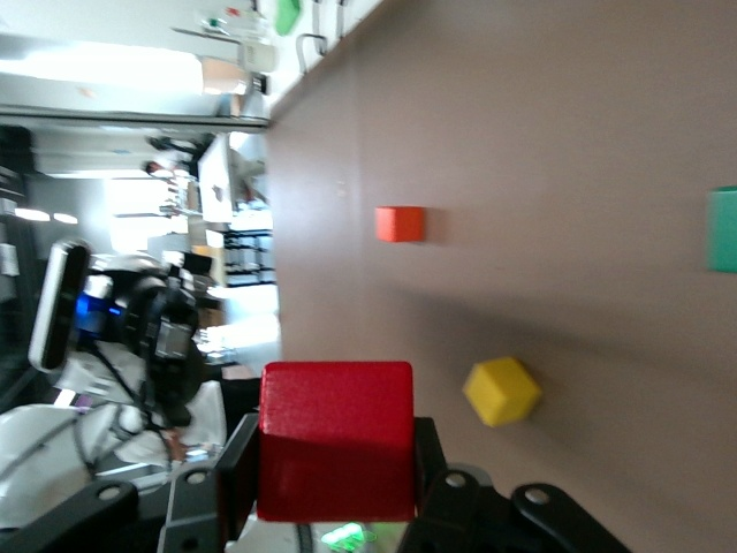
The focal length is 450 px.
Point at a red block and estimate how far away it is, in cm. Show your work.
Pixel: (335, 440)
Opposite edges: (336, 362), (336, 520)
Size in the image = 520 - 362 = 158 px
Real size ≈ 4.8 cm
Depth = focal length · real size / size in the image = 450 · 4.8 / 158 = 13.7 cm
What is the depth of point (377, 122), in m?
0.750
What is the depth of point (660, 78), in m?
0.325
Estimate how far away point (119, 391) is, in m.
0.438
